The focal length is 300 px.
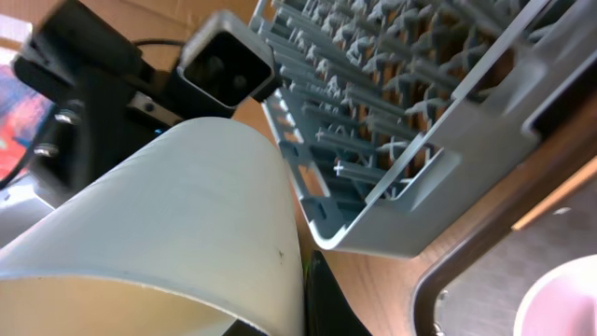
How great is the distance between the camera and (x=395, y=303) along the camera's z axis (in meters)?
0.30

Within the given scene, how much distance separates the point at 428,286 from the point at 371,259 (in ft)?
0.27

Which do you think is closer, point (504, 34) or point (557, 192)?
point (504, 34)

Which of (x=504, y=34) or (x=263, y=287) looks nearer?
(x=263, y=287)

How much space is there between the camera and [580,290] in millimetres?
165

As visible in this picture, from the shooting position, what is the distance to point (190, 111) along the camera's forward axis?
0.631ft

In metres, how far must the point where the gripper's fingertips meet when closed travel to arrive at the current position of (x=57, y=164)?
0.13

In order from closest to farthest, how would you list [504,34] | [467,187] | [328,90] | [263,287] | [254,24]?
[263,287] → [504,34] → [467,187] → [328,90] → [254,24]

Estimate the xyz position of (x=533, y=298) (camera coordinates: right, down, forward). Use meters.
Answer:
(0.134, 0.074, 0.170)

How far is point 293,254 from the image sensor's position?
8.3 cm

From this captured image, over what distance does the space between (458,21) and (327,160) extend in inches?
8.03

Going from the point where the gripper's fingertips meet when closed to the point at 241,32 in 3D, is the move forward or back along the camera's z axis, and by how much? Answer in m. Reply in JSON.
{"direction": "forward", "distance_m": 0.073}

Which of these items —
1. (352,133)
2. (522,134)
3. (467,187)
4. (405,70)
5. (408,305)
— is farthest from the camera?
(352,133)

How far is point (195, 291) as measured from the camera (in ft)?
0.17

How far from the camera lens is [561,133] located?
8.36 inches

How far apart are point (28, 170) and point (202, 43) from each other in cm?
10.6

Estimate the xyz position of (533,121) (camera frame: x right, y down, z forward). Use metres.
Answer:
(0.165, -0.031, 0.209)

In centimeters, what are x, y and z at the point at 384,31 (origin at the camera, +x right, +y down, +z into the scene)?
(11.0, -16.8, 37.4)

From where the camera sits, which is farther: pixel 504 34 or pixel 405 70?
pixel 405 70

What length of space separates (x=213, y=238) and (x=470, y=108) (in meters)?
0.18

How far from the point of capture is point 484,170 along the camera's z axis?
0.23 m

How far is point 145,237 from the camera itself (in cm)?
5.8

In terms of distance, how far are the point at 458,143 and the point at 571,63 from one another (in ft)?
0.26

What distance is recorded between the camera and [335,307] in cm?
6.4

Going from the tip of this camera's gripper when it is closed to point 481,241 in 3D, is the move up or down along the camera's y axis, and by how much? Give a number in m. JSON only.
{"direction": "down", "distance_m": 0.025}

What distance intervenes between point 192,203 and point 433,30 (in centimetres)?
31.0

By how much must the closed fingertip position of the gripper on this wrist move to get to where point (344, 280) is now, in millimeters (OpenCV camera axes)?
(61, 106, 279)
